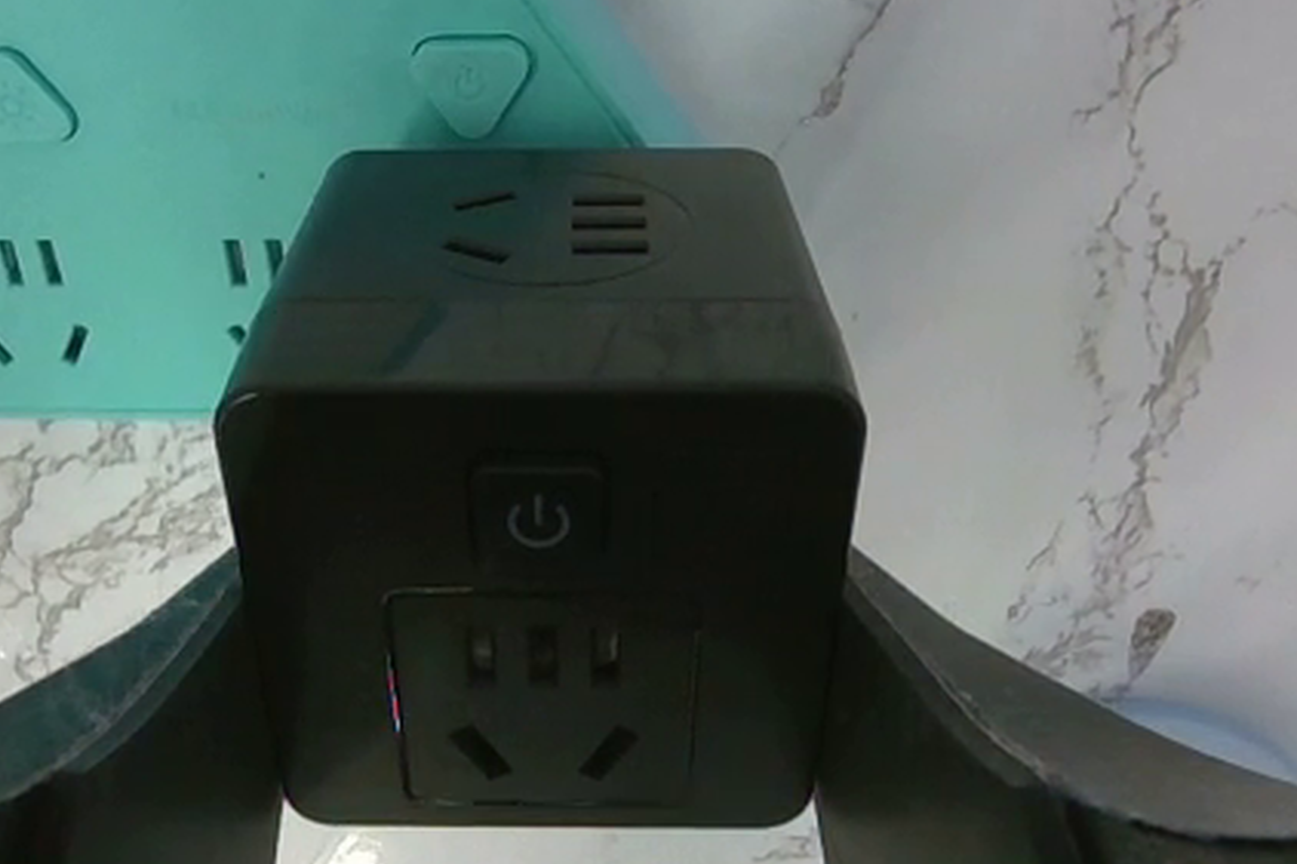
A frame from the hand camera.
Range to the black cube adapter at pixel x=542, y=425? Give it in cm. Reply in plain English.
The black cube adapter at pixel x=542, y=425 sits 10.4cm from the camera.
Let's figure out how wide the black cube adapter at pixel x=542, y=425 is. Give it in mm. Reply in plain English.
The breadth of the black cube adapter at pixel x=542, y=425 is about 56mm.
